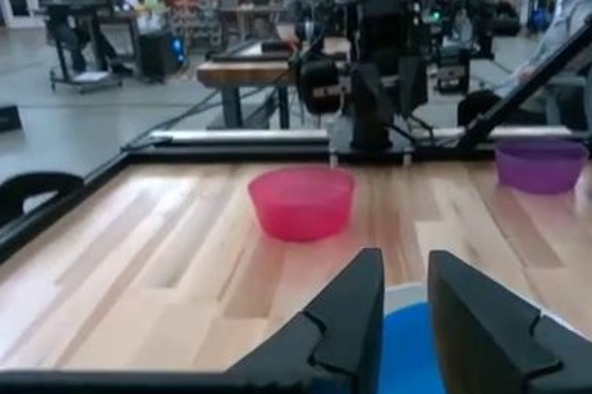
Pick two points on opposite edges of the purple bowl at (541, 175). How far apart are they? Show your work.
True size: about 11.3 cm
Edge pixels: (496, 166), (583, 166)
Size in the image = 583 - 496 = 87 px
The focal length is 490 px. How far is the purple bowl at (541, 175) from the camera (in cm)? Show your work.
Depth = focal length * true size / size in the image = 490 * 11.3 / 87 = 63.6 cm
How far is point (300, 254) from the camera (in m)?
0.511
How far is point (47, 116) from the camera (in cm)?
413.7
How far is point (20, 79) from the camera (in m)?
4.595
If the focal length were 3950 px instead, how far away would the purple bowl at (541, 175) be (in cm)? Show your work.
Depth = focal length * true size / size in the image = 3950 * 11.3 / 87 = 513.0 cm
